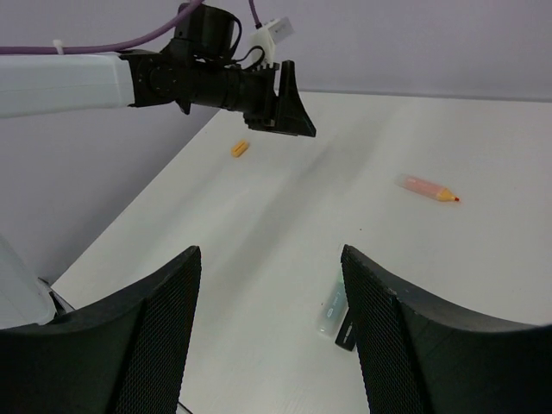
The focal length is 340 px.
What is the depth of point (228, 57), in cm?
44.1
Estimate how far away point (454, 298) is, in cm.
42.5
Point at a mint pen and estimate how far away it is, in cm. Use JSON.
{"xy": [331, 309], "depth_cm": 46.9}
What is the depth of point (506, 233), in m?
0.457
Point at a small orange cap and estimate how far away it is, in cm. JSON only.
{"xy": [240, 148], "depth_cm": 77.6}
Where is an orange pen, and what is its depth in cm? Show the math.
Position in the image: (427, 187)
Edge pixels: (397, 178), (459, 200)
Size in pixels = √((459 - 397)² + (200 - 178)²) = 66 px
Physical size ≈ 10.4 cm
Depth = focal length × physical size / size in pixels = 340 × 10.4 / 66 = 53.6 cm
